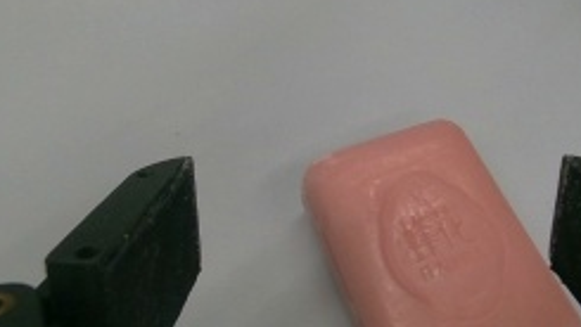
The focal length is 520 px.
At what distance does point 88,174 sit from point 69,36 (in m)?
0.067

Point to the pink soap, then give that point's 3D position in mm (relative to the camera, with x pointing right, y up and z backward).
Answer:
(442, 266), at (40, -27, -133)

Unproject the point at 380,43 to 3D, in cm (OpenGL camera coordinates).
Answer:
(3.7, 4.9, -20.8)

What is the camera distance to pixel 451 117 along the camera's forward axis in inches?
7.48

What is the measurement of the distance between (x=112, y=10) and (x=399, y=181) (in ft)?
0.480

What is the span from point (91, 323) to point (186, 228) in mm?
28

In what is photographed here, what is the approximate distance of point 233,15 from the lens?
21.8cm

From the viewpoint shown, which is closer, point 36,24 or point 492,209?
point 492,209

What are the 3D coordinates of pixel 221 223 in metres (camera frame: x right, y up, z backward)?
(-0.022, -0.020, -0.172)

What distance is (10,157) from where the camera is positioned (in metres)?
0.186

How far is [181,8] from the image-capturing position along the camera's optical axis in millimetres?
220

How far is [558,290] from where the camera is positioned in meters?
0.131

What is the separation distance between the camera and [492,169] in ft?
0.586

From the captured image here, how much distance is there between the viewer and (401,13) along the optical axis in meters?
0.217

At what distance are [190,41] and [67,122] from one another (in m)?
0.057

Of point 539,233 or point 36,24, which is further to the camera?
point 36,24

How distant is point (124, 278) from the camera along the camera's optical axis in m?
0.072
